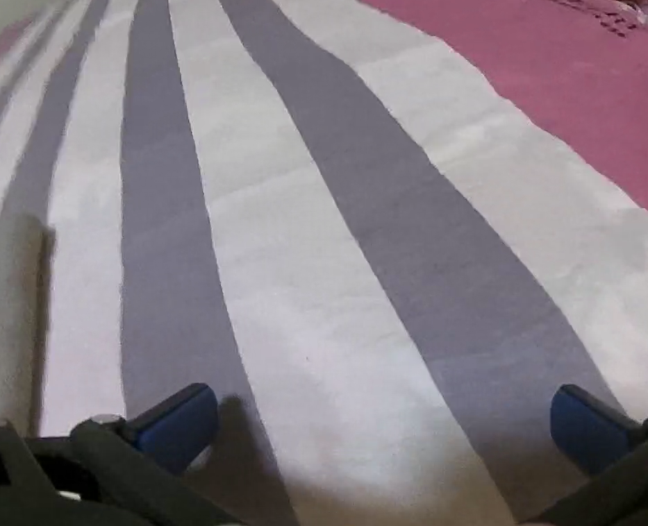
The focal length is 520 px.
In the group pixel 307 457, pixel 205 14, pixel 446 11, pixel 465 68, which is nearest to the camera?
pixel 307 457

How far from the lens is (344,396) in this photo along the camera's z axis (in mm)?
153

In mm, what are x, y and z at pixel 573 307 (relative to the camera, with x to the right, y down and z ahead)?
(83, 15, 156)

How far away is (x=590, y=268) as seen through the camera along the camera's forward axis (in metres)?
0.17

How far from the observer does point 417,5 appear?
1.253 ft

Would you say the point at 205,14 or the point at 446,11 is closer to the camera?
the point at 446,11

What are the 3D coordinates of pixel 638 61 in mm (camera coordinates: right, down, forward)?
(203, -136, 269)

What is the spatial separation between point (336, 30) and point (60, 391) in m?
0.32

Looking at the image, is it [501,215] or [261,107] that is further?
[261,107]

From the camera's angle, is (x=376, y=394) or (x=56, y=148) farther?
(x=56, y=148)

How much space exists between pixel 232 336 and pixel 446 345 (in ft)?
0.25

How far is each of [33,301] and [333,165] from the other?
0.16 m

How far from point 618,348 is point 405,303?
0.07 metres

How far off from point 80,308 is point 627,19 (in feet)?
1.39

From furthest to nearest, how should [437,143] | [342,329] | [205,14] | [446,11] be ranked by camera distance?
[205,14] → [446,11] → [437,143] → [342,329]

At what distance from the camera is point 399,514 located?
0.12m

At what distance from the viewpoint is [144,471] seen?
0.238 ft

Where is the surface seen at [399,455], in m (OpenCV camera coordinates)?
(0.020, 0.055, 0.136)

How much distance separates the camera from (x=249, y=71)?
343 millimetres

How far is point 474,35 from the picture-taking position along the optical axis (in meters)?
0.32

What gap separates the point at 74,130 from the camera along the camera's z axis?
35.1cm

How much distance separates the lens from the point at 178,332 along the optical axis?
0.19 metres

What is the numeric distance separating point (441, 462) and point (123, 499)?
0.09 meters
